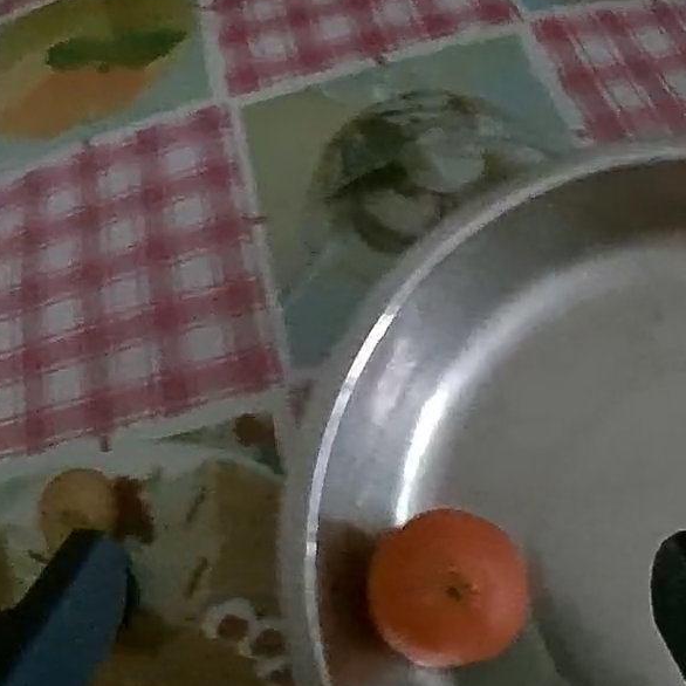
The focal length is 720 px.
Prompt: Does hugging the left side of the frame give less or more clearance from the orange at (x=447, y=587) than hugging the right side?
Response: more

Prompt: To drag the orange at (x=447, y=587) toward the centre of the photo, which way should it be pulled, right or left?
Response: left

Prompt: To make the centring error on the round metal plate at (x=650, y=343) worse, should the camera be rotated left or right?
Response: left

